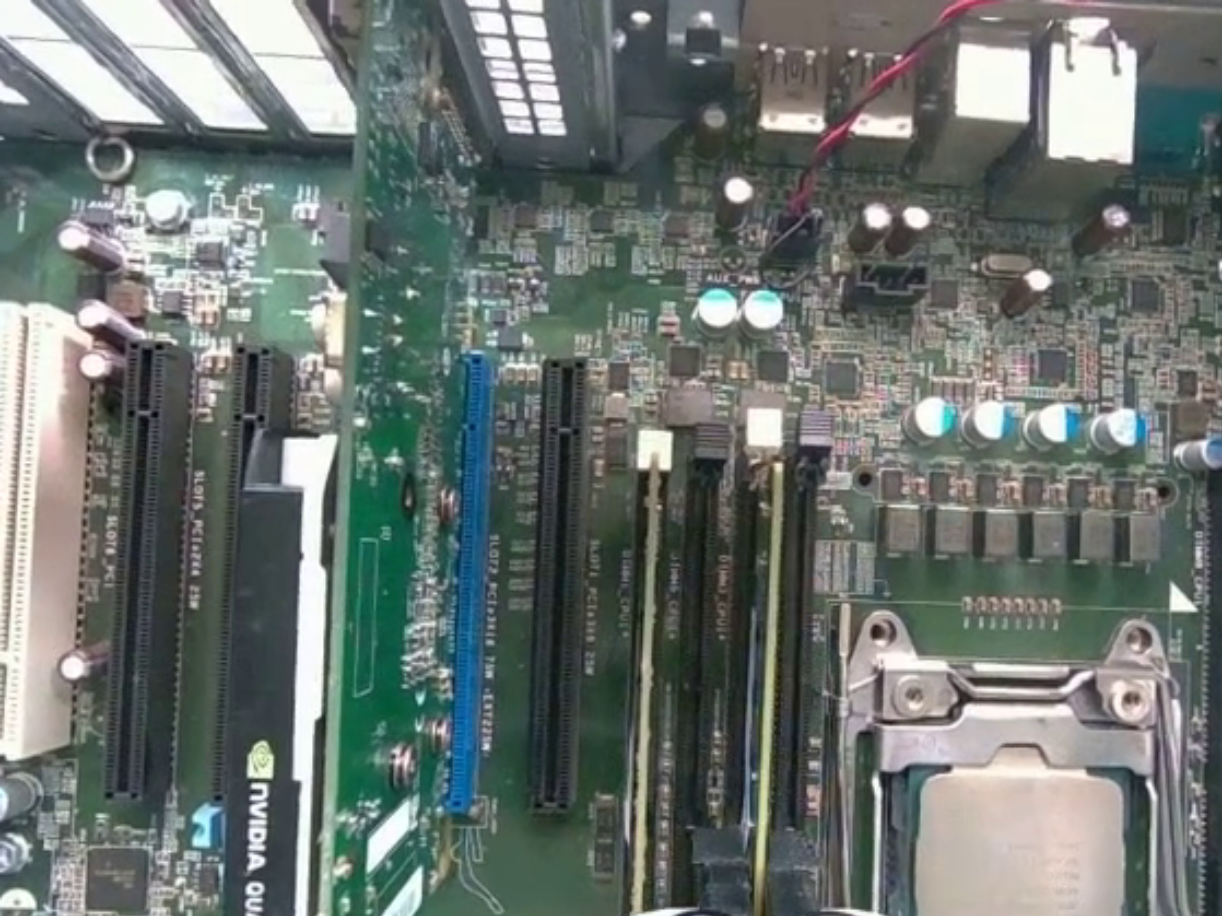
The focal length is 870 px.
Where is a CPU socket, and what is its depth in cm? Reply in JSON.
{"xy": [1021, 831], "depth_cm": 17.7}
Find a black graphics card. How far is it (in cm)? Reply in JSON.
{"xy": [274, 746], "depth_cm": 10.9}
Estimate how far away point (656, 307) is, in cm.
18.4
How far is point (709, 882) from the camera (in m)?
0.137
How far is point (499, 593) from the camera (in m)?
0.180
